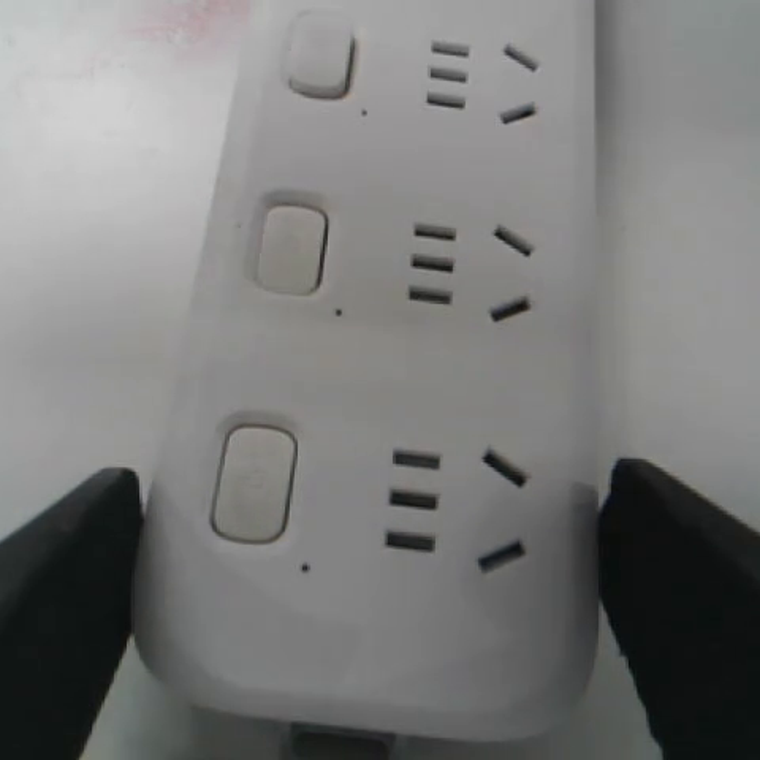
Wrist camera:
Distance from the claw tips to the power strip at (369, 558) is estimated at 1.0 cm.
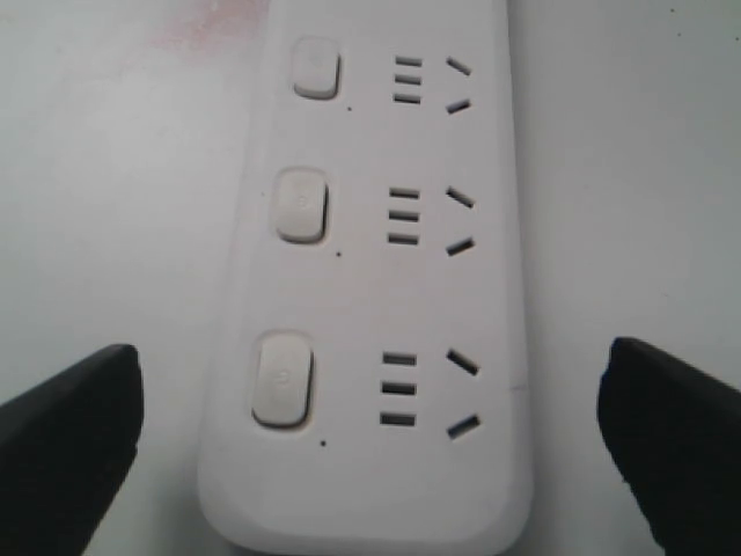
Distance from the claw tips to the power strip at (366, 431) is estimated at 0.6 cm.
